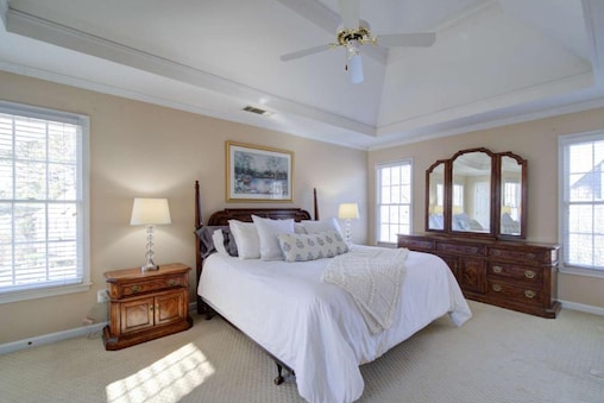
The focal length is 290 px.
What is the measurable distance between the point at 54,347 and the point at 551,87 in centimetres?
587

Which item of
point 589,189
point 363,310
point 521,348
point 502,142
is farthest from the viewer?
point 502,142

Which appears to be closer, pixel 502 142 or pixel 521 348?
pixel 521 348

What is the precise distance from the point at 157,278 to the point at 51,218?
116 cm

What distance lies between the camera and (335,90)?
403 centimetres

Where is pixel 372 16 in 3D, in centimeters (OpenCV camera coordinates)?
(76, -196, 311)

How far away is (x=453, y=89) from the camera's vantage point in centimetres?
386

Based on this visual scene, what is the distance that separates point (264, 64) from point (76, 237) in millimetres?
2703

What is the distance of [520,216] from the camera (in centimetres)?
386

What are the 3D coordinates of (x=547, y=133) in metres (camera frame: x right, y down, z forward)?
(3.30, -0.90, 3.72)

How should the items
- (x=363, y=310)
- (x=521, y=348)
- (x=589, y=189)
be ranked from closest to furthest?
1. (x=363, y=310)
2. (x=521, y=348)
3. (x=589, y=189)

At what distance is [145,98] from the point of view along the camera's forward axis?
136 inches

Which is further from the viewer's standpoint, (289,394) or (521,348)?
(521,348)

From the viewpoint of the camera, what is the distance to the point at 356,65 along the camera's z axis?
101 inches

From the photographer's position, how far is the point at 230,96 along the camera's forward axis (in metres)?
3.44

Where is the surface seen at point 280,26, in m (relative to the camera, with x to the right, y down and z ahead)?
(-0.21, -1.75, 2.99)

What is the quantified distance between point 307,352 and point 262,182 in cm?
297

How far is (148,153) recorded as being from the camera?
3460 mm

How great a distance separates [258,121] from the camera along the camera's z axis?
4.26m

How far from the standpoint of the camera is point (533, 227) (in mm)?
3800

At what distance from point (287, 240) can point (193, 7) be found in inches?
91.5

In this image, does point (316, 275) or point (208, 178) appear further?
point (208, 178)

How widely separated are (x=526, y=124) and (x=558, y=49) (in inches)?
45.9
